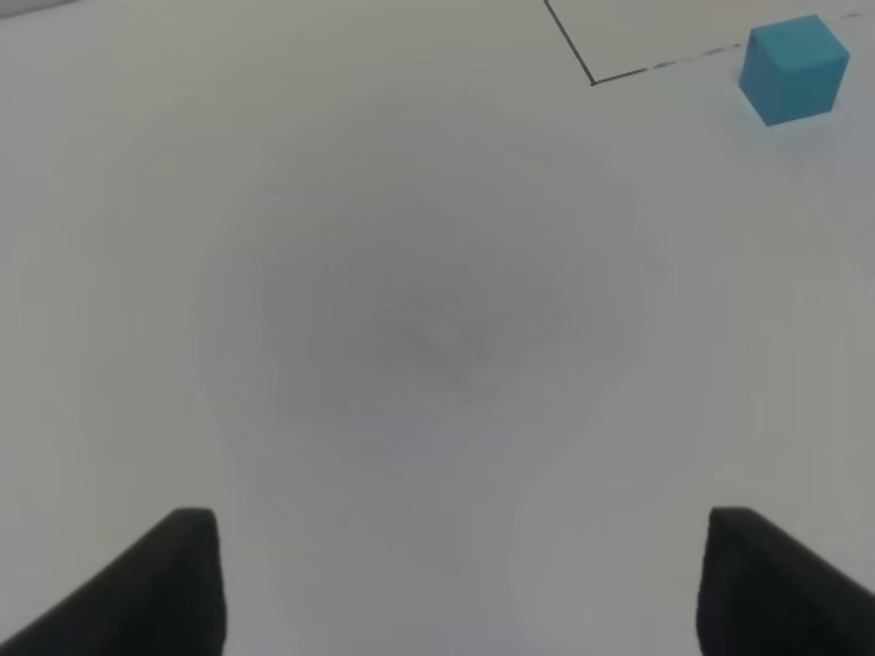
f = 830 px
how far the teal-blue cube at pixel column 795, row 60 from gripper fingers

38.6 centimetres

